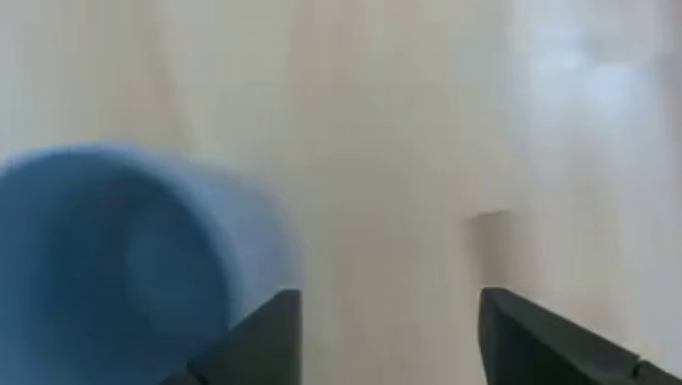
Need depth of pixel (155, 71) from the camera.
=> 246 mm.
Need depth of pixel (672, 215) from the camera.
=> 361 mm.
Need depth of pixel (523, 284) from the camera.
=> 373 mm.
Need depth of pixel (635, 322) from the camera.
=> 365 mm.
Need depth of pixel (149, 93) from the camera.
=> 246 mm.
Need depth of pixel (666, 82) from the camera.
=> 359 mm.
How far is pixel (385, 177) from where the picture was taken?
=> 383 mm.
